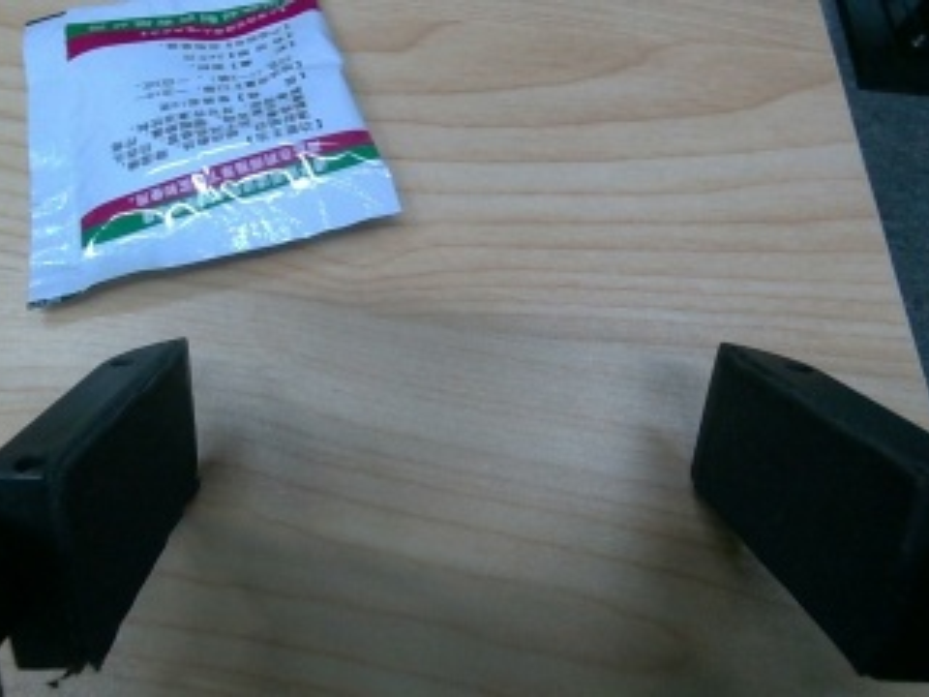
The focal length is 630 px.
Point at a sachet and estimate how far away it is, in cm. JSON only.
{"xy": [198, 137], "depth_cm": 12.4}
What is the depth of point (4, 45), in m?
0.152
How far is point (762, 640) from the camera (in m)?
0.090
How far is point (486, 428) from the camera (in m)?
0.105
